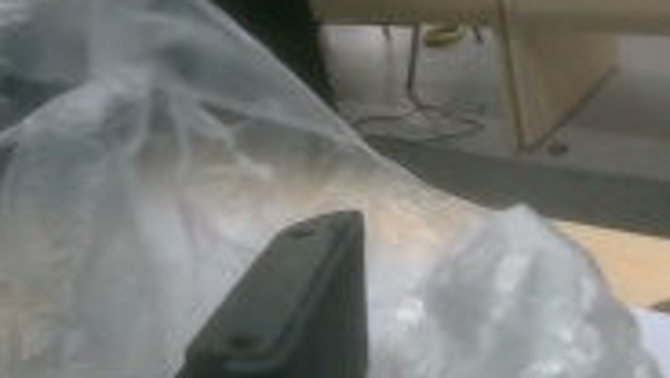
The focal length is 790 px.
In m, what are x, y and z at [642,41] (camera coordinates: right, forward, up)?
(0.997, 2.448, 0.484)

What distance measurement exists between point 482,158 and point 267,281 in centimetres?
198.9

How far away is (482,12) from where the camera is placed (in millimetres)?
1839

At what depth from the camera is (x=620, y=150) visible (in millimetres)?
1899

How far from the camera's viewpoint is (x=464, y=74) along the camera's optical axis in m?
2.42

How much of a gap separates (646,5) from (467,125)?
0.67m

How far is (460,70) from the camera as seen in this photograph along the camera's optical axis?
2.44 meters

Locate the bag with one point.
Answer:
(89, 252)

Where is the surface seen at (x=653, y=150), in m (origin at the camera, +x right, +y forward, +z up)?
(0.791, 1.865, 0.098)

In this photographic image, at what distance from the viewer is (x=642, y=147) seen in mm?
1899

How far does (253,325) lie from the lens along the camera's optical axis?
0.264 feet

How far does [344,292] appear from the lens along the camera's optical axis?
9.7cm

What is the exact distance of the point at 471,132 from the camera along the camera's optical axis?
7.079 ft
